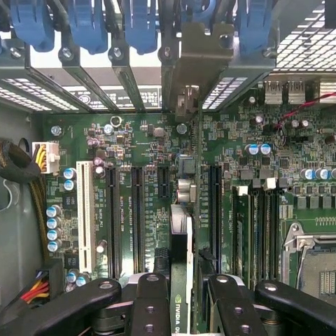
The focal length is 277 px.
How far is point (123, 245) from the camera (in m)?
0.223
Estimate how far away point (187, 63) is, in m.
0.109
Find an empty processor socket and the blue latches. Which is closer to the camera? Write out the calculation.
Empty processor socket: at (327, 269), depth ≈ 22.7 cm
Blue latches: at (90, 29), depth ≈ 9.9 cm
Compare the depths: 9.9 < 22.7
Closer to the camera: blue latches
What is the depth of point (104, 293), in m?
0.093
